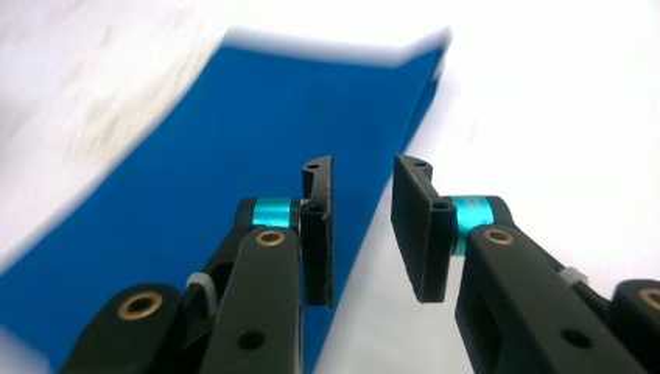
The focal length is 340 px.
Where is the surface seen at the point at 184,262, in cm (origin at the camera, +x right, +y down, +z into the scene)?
(-7.1, 3.7, 16.6)

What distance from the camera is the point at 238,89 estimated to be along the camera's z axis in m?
0.23

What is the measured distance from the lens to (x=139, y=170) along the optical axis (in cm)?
20.9

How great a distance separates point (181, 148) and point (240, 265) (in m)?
0.17

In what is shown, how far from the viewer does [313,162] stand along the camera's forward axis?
0.11m

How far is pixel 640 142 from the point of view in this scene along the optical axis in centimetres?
16.0

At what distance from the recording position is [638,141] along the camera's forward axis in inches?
6.30

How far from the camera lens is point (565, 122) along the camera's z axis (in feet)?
0.57

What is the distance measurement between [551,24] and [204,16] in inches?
10.94

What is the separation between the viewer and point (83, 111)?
0.26 meters

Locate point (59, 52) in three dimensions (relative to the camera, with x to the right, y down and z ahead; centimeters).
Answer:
(-26.1, -13.0, 32.4)

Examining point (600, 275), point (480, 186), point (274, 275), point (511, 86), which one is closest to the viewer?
point (274, 275)

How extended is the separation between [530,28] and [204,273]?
0.811ft

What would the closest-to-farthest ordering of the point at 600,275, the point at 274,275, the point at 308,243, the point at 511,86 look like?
the point at 274,275 < the point at 308,243 < the point at 600,275 < the point at 511,86

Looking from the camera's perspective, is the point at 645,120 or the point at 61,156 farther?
the point at 61,156

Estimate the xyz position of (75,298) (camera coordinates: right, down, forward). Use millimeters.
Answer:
(-126, 56, 166)

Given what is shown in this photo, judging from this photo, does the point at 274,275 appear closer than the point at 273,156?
Yes

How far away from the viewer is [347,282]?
0.15 m

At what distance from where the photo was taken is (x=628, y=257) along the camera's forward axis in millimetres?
133

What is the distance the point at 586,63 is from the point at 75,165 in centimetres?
32.6

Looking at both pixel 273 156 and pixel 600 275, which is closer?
pixel 600 275

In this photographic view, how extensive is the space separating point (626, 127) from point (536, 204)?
66 mm

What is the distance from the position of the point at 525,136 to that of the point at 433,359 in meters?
0.12
